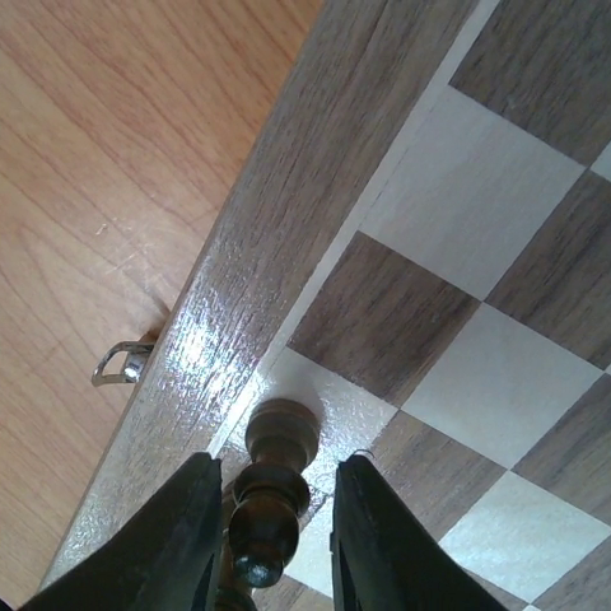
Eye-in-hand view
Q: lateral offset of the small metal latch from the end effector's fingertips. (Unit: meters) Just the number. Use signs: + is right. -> -0.038
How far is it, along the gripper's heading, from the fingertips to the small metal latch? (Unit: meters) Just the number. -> 0.042
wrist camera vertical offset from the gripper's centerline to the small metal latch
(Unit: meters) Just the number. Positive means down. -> -0.004
